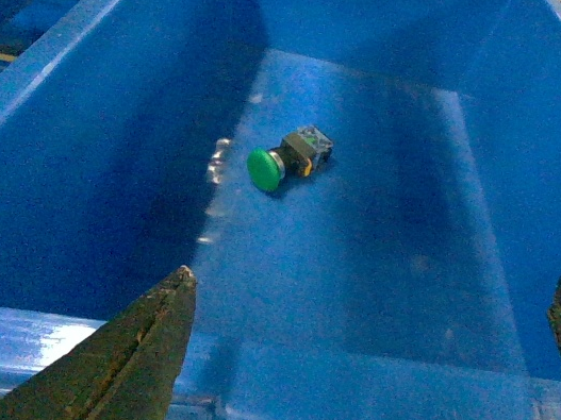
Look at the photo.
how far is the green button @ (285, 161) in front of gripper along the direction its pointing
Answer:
around 25.8cm
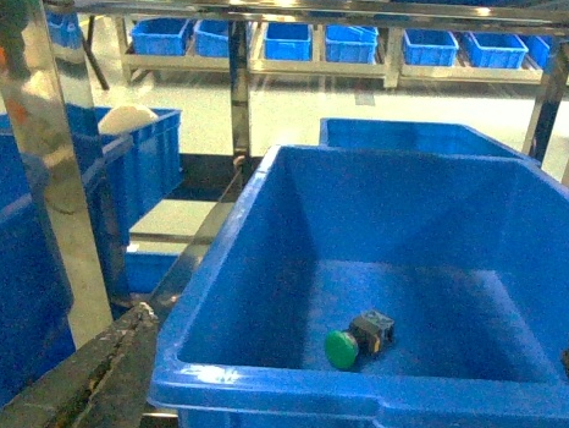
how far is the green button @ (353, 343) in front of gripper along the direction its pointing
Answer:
around 27.8cm
